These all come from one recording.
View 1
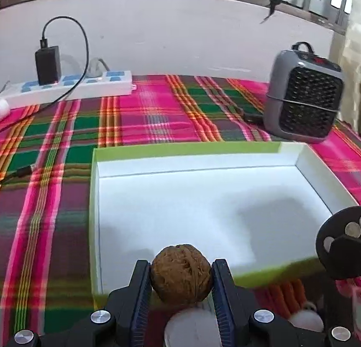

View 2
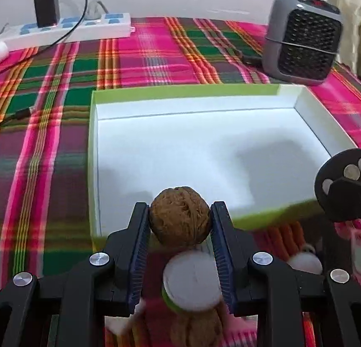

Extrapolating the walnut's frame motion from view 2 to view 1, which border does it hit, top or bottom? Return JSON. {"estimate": "bottom"}
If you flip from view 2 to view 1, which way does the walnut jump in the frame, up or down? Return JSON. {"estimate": "down"}
